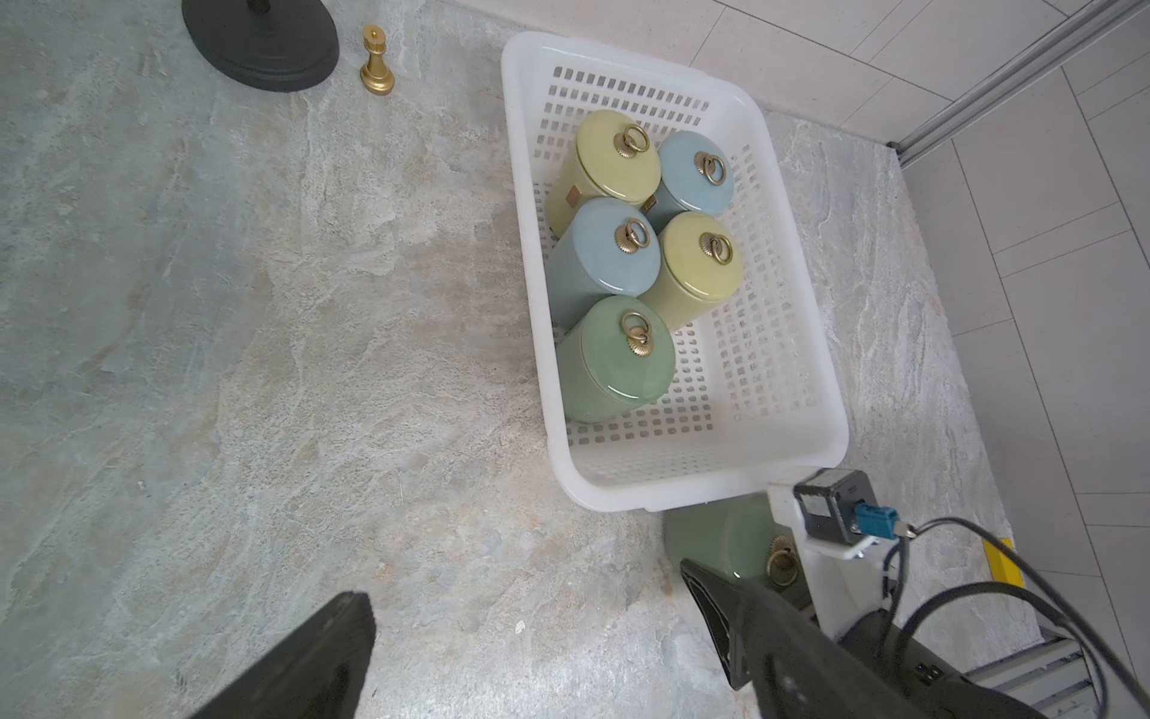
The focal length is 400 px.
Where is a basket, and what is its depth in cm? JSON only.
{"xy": [623, 494], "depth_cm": 25.2}
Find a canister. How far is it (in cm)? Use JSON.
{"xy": [725, 543], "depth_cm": 29.0}
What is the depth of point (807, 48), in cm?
53.7
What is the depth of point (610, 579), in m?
0.34
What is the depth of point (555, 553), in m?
0.33
